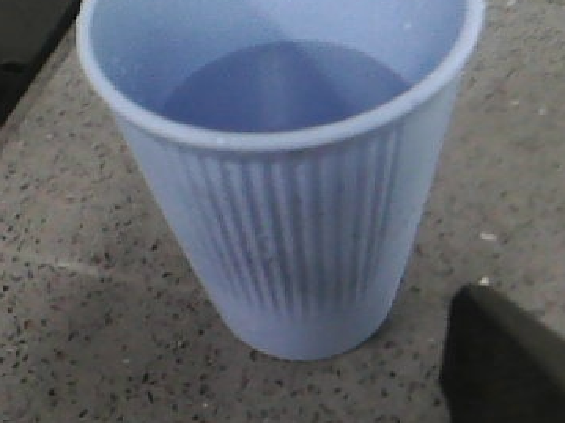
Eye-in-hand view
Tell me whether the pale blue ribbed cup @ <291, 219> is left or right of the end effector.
Right.
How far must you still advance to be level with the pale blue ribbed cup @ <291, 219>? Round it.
0.04 m in the pointing direction.
